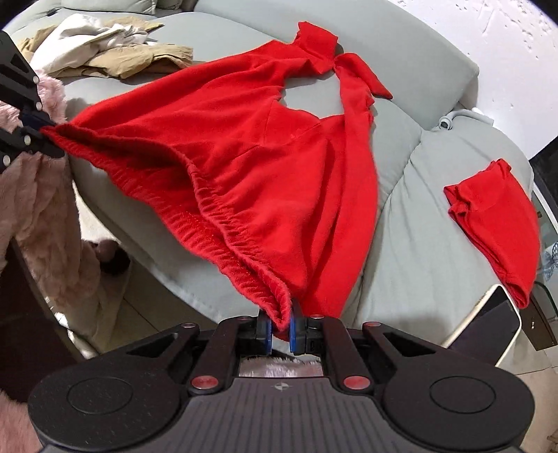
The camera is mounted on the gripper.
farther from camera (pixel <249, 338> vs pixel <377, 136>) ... pixel <377, 136>
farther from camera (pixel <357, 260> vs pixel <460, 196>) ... pixel <460, 196>
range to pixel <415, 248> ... 0.299m
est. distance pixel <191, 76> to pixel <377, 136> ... 0.330m
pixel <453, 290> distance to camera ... 0.264m
